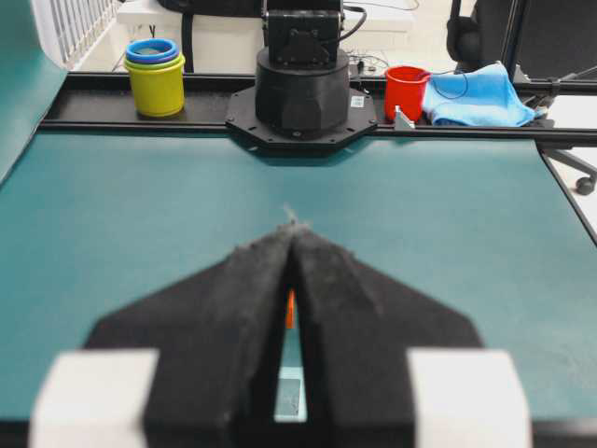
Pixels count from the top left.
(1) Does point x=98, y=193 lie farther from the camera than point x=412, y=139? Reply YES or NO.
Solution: NO
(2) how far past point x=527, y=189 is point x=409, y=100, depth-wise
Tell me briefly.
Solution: Close to 10.4 centimetres.
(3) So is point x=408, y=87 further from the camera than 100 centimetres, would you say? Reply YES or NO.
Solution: NO
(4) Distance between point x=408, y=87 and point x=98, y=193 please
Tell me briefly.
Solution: Close to 36.0 centimetres.
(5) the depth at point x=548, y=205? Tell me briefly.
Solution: Depth: 55.8 centimetres.
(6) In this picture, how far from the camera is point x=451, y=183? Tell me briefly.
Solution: Looks like 58.8 centimetres.
